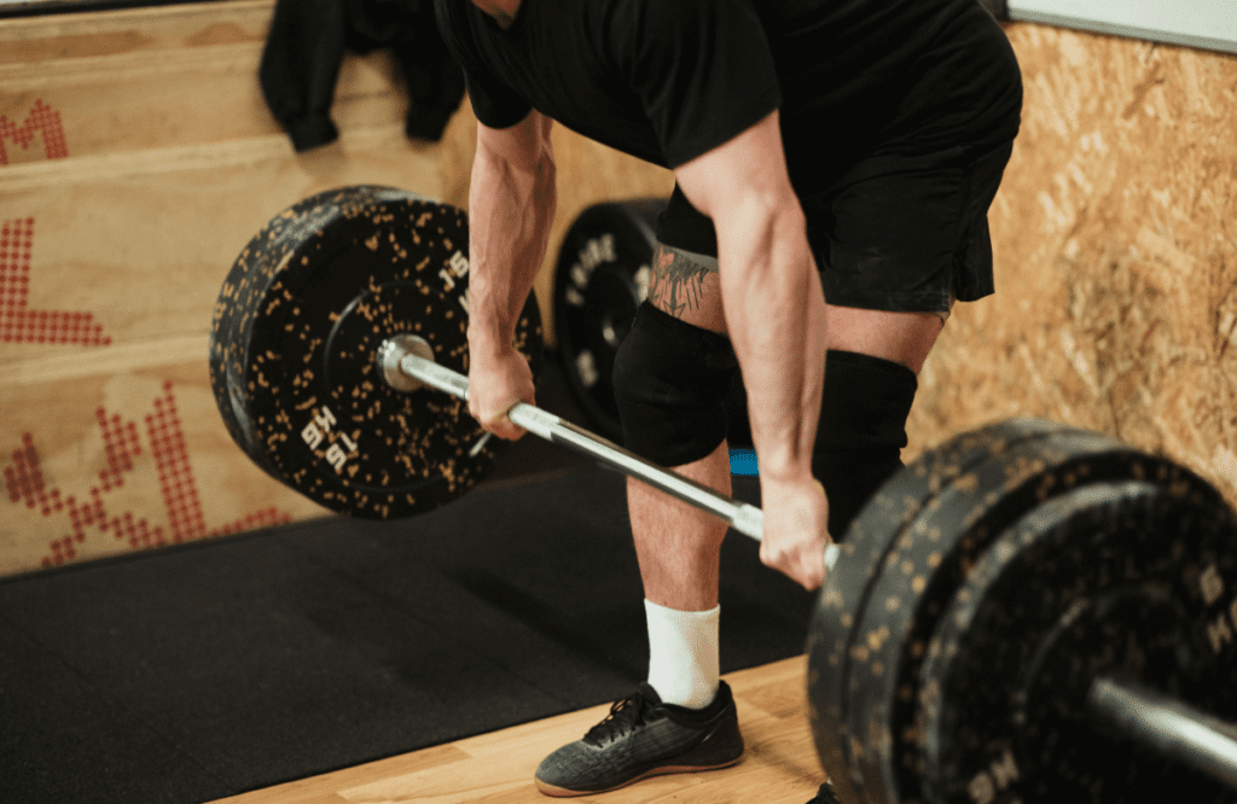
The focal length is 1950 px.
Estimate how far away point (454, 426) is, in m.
2.934
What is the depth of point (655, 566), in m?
2.602
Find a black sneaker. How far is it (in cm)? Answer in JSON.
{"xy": [646, 744], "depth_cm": 261.9}
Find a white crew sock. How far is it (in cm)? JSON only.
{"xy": [683, 654], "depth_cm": 262.1}
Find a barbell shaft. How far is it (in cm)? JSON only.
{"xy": [608, 454], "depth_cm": 233.0}
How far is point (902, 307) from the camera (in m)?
2.338
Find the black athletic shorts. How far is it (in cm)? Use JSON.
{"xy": [889, 229], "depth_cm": 233.0}
